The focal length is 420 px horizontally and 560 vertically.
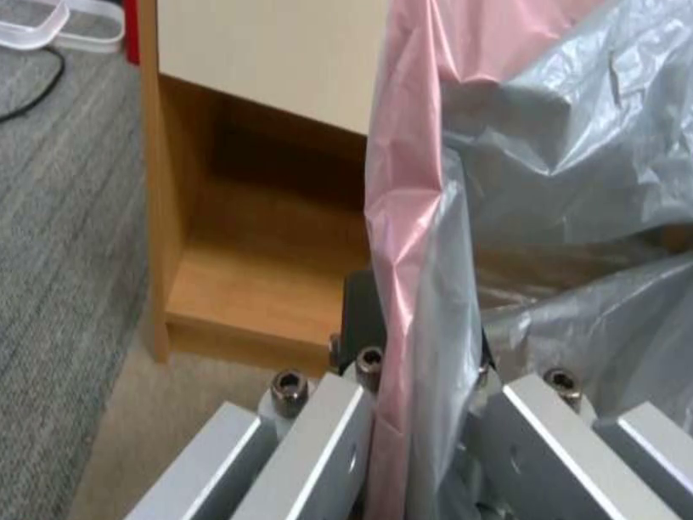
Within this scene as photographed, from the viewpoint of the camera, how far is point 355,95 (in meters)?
0.307

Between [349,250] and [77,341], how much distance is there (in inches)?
13.04

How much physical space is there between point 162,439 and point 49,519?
0.332ft

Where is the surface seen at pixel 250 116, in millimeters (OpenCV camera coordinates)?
(-151, -169, 654)

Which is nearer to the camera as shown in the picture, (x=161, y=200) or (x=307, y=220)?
(x=161, y=200)

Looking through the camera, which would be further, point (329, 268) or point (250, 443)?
point (329, 268)

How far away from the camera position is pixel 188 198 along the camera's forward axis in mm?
466

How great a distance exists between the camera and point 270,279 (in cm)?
50.2

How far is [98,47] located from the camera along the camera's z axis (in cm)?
80.0

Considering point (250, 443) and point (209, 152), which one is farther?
point (209, 152)

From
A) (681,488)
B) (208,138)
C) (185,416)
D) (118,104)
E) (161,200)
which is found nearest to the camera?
(681,488)

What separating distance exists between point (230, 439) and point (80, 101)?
2.586 feet

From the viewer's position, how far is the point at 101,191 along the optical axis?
0.606m

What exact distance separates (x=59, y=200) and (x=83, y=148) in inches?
3.80

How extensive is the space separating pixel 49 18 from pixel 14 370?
1.792ft

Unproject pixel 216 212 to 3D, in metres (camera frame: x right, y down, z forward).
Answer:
(-0.167, -0.045, 0.538)

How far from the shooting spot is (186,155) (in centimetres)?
42.6

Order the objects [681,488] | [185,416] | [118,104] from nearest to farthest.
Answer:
[681,488], [185,416], [118,104]

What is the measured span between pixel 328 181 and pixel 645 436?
0.582 metres

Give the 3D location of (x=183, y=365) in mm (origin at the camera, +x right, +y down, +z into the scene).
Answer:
(-189, 92, 488)

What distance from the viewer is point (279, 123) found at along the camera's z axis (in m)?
0.661

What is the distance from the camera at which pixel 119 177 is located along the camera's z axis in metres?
0.633

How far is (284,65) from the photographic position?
29.4cm
